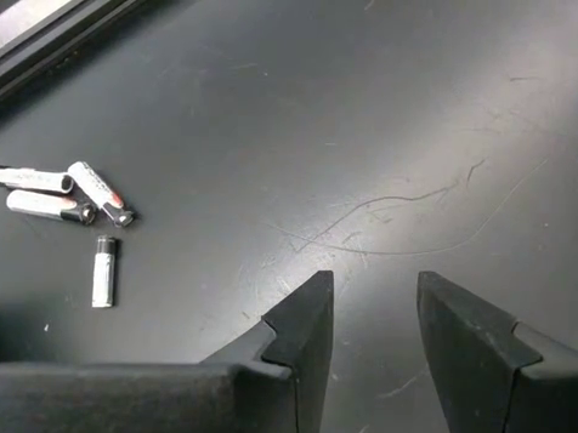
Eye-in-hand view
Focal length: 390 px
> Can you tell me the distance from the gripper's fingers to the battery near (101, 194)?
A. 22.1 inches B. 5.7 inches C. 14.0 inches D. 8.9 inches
D. 8.9 inches
